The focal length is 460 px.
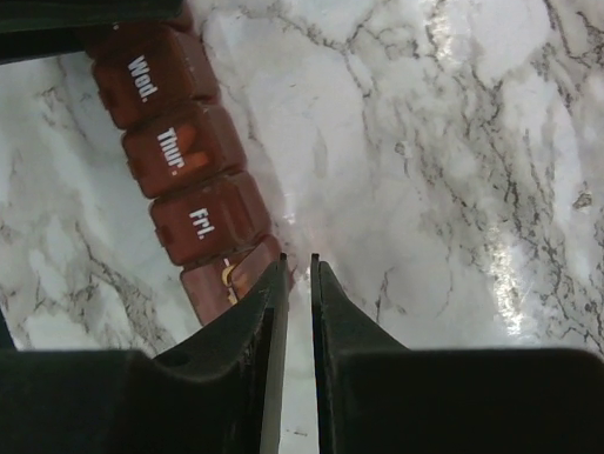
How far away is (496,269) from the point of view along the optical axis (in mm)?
179

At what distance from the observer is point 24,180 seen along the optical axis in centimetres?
22.2

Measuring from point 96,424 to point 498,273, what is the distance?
0.565 ft

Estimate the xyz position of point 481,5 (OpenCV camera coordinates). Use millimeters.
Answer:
(64, -80, 160)

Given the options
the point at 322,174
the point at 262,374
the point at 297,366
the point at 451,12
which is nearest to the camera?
the point at 262,374

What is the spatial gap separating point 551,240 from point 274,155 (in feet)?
0.372

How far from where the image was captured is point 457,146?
172mm

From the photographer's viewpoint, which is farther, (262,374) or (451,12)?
(451,12)

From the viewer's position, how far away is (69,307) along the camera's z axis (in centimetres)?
23.2

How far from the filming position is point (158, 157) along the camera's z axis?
17.6 cm

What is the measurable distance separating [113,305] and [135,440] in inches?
7.91

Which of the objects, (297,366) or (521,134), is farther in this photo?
(297,366)

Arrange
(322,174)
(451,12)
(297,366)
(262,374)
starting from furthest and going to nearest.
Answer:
1. (297,366)
2. (322,174)
3. (451,12)
4. (262,374)

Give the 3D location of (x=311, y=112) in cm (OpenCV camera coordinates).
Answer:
(0.4, -4.6, 18.3)

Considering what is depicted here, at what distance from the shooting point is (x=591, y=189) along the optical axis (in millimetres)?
165

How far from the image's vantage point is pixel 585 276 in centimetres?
17.2

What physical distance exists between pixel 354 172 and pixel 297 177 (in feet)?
0.077

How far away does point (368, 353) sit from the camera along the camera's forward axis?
0.035 metres

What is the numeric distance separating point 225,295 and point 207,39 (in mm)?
103

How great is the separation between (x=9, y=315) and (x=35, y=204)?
0.209 feet

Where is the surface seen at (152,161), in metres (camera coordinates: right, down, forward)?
(-0.057, -0.025, 0.177)

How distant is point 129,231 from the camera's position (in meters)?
0.214

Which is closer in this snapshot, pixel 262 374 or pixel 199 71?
pixel 262 374
